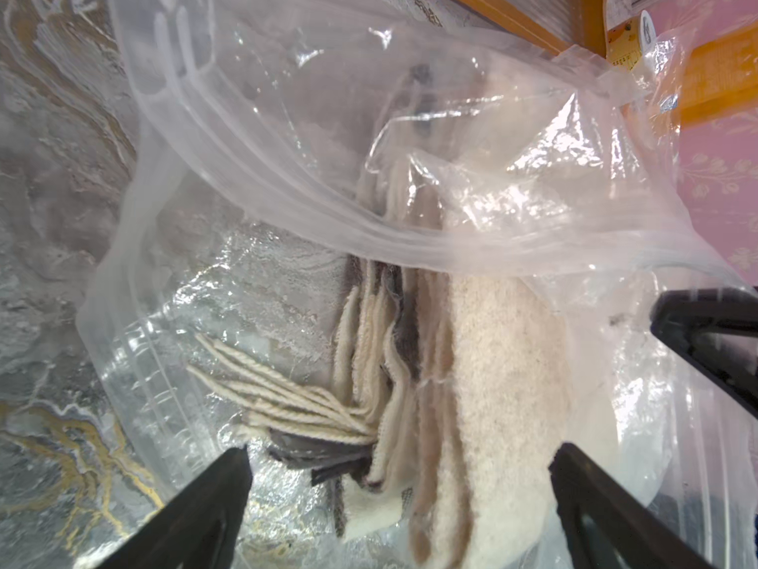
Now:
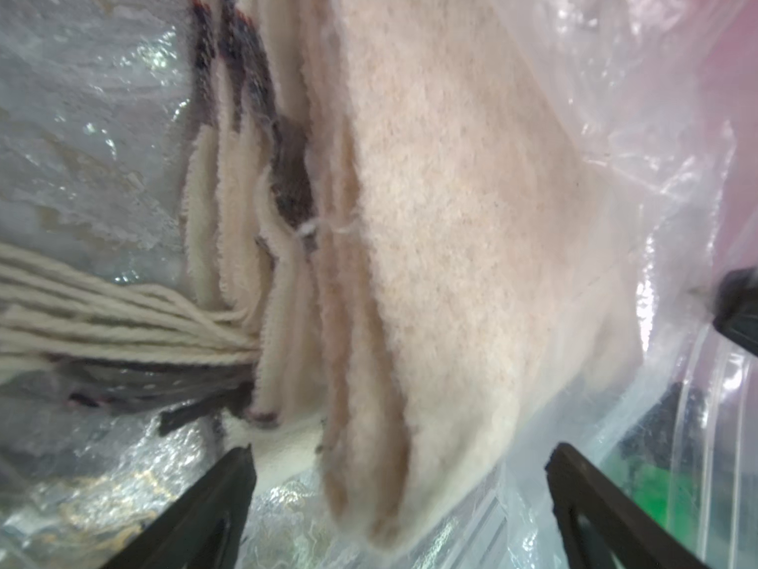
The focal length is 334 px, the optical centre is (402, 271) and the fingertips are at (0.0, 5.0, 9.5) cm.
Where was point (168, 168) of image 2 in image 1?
[330, 310]
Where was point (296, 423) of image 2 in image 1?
[392, 492]
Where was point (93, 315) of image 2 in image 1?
[288, 404]
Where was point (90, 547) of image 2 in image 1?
[263, 552]
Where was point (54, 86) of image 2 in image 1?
[286, 271]
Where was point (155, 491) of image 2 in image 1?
[298, 522]
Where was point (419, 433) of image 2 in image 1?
[479, 517]
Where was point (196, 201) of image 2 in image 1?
[345, 334]
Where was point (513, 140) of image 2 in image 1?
[551, 311]
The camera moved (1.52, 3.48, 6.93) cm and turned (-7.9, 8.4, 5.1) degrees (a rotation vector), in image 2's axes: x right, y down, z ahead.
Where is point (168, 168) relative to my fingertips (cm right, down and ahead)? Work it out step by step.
Same point in image 1: (330, 310)
Lens distortion: small
Corrected for the turn = (330, 310) rotated by (7.9, -8.4, -5.1) degrees = (279, 273)
Parallax in x = 279 - 168 = 111 px
Pixels from centre = 279 - 402 = -123 px
Depth = (focal length * move right - pixels from centre * move ahead) / parallax = (334 * 1.52 - (-123) * 6.93) / 111 = (507.68 - (-852.39)) / 111 = 1360.07 / 111 = 12.3 cm
Right of the camera ≈ -8.6 cm
Down from the camera ≈ -3.6 cm
From the fingertips = (right, down, depth) - fingertips = (-8.6, -3.6, 12.3) - (0.0, 5.0, 9.5) = (-8.6, -8.6, 2.8) cm
Between the fingers? no
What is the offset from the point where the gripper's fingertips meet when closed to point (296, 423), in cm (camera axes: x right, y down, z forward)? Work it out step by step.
Same point in image 1: (392, 492)
Lens distortion: small
Corrected for the turn = (392, 492) rotated by (7.9, -8.4, -5.1) degrees = (362, 435)
Parallax in x = 362 - 296 = 66 px
Pixels from centre = 362 - 402 = -40 px
Depth = (focal length * move right - pixels from centre * move ahead) / parallax = (334 * 1.52 - (-40) * 6.93) / 66 = (507.68 - (-277.2)) / 66 = 784.88 / 66 = 11.9 cm
Right of the camera ≈ -3.8 cm
Down from the camera ≈ 5.1 cm
From the fingertips = (right, down, depth) - fingertips = (-3.8, 5.1, 11.9) - (0.0, 5.0, 9.5) = (-3.8, 0.1, 2.4) cm
Between the fingers? no
